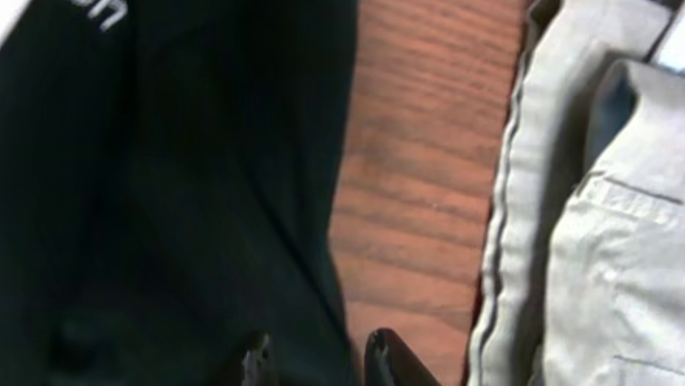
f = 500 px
| the spot at [674, 144] camera range (centimetres) | 18.5 |
| range to the spot at [486, 272] (centimetres) | 19.9 |
| the spot at [512, 218] depth (centimetres) | 19.9 |
| the spot at [641, 156] range from camera (centimetres) | 18.4 |
